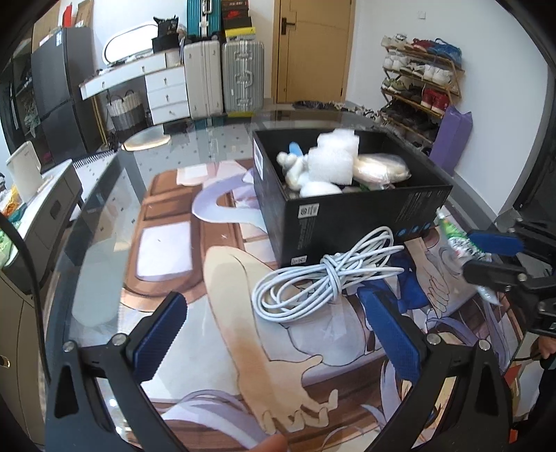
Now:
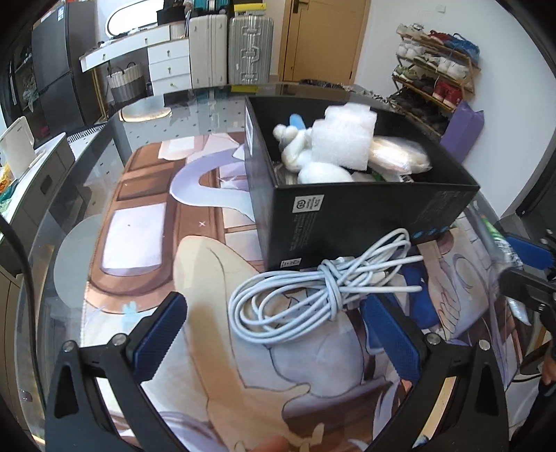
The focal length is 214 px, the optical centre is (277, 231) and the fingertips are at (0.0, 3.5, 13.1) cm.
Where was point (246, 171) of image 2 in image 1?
[256, 192]
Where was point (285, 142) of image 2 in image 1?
[287, 167]
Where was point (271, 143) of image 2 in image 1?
[276, 168]
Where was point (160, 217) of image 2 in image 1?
[186, 232]
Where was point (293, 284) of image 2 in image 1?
[301, 276]
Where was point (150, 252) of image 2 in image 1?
[181, 261]
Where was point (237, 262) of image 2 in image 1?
[256, 264]
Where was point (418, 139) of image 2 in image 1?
[399, 153]
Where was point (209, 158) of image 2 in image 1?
[222, 182]
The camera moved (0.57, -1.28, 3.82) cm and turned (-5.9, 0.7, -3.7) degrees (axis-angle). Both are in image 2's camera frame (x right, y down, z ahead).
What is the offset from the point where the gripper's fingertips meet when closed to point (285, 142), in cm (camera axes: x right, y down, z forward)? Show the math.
Match in image 1: (287, 167)
Lens distortion: small
With the camera's turn undone = (287, 167) rotated by (5.9, -0.7, 3.7) degrees = (290, 143)
Disparity in x = 290 − 285 = 5 px, too small to triangulate
Depth by eye ≈ 14.9 cm
Right of the camera ≈ 0.6 cm
Down from the camera ≈ -6.6 cm
From the fingertips = (right, down, depth) − fingertips = (0.6, -6.6, 14.9) − (0.0, 3.5, 13.1) = (0.6, -10.1, 1.8) cm
Would the fingertips close on that exact spot? no
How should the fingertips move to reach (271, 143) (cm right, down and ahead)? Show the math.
Match in image 1: (276, 168)
Lens distortion: small
With the camera's turn undone = (276, 168) rotated by (5.9, -0.7, 3.7) degrees = (278, 143)
Disparity in x = 278 − 271 = 7 px, too small to triangulate
Depth by eye ≈ 18.4 cm
Right of the camera ≈ -0.5 cm
Down from the camera ≈ -8.0 cm
From the fingertips = (right, down, depth) − fingertips = (-0.5, -8.0, 18.4) − (0.0, 3.5, 13.1) = (-0.5, -11.5, 5.3) cm
Would the fingertips close on that exact spot? no
